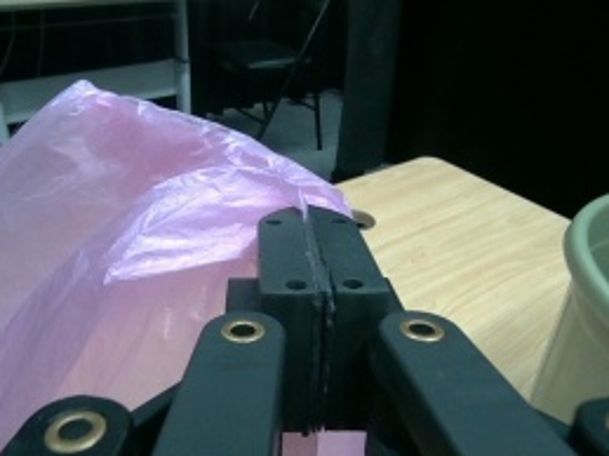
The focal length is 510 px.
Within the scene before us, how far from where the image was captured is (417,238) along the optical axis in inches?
24.99

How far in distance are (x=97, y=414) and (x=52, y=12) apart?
227.2 cm

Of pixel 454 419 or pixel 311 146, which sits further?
pixel 311 146

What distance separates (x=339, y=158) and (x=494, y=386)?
184.3cm

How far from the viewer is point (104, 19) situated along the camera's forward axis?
2091mm

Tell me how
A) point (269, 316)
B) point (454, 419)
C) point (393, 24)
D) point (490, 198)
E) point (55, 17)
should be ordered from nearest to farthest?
point (454, 419)
point (269, 316)
point (490, 198)
point (393, 24)
point (55, 17)

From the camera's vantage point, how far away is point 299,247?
0.326ft

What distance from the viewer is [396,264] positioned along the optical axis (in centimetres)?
58.5

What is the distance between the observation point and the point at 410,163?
2.696ft

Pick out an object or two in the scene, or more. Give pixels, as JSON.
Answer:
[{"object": "bag", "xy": [78, 257]}]

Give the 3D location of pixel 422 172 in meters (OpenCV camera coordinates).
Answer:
(0.177, -0.083, 0.797)

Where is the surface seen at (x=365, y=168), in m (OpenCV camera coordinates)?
(0.215, -0.214, 1.867)

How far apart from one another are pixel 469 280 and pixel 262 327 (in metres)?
0.53

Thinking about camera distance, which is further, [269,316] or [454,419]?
[269,316]

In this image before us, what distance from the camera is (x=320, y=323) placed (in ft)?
0.28

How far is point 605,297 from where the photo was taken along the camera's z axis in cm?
23.3

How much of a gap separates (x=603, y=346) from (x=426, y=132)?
1.55 m

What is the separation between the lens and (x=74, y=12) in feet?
6.55
